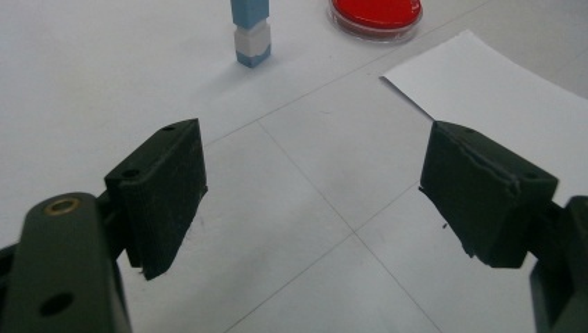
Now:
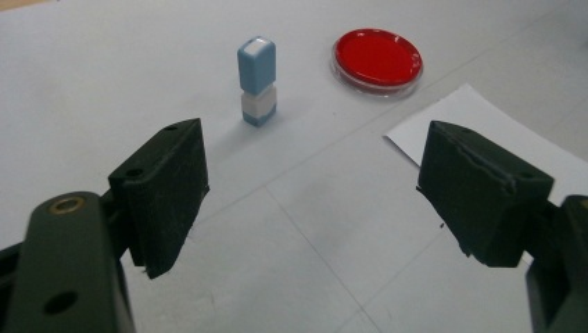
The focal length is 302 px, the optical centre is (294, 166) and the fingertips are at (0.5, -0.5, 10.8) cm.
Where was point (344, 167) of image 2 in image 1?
[340, 104]
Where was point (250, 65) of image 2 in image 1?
[242, 1]
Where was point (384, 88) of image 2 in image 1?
[382, 31]
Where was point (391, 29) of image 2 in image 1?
out of view
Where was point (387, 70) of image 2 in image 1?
[385, 12]
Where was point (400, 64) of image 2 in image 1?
[398, 6]
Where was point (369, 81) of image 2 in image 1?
[367, 24]
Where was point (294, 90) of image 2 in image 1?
[289, 35]
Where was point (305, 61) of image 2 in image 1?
[301, 9]
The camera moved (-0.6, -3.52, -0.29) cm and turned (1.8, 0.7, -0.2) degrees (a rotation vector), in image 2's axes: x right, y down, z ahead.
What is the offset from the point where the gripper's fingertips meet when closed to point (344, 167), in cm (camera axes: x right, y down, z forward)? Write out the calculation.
In image 1: (340, 104)
Lens distortion: small
Without the rotation = (340, 104) rotated by (-1.8, -0.7, 0.2) degrees = (336, 114)
Disparity in y = 114 - 167 = -53 px
Pixels from centre = 114 - 166 = -52 px
Depth = (focal length * move down - pixels from centre * move ahead) / disparity = (302 * (-3.52) - (-52) * (-0.29)) / (-53) = (-1063.04 - 15.08) / (-53) = -1078.12 / (-53) = 20.3 cm
Right of the camera = (x - centre x) * depth / focal length = (344 - 294) * 20.3 / 302 = 3.4 cm
Down from the camera = (y - centre y) * depth / focal length = (167 - 166) * 20.3 / 302 = 0.1 cm
Offset = (right, down, depth) - fingertips = (3.4, 0.1, 20.3) - (0.5, -0.5, 10.8) = (2.9, 0.6, 9.5) cm
Between the fingers? no
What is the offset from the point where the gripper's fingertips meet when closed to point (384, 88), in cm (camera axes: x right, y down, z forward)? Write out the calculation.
In image 1: (382, 31)
Lens distortion: small
Without the rotation = (382, 31) rotated by (-1.8, -0.7, 0.2) degrees = (377, 43)
Disparity in y = 43 - 88 = -45 px
Pixels from centre = 43 - 166 = -123 px
Depth = (focal length * move down - pixels from centre * move ahead) / disparity = (302 * (-3.52) - (-123) * (-0.29)) / (-45) = (-1063.04 - 35.67) / (-45) = -1098.71 / (-45) = 24.4 cm
Right of the camera: about 7.4 cm
Down from the camera: about -6.4 cm
Offset = (right, down, depth) - fingertips = (7.4, -6.4, 24.4) - (0.5, -0.5, 10.8) = (6.9, -5.9, 13.6) cm
Between the fingers? no
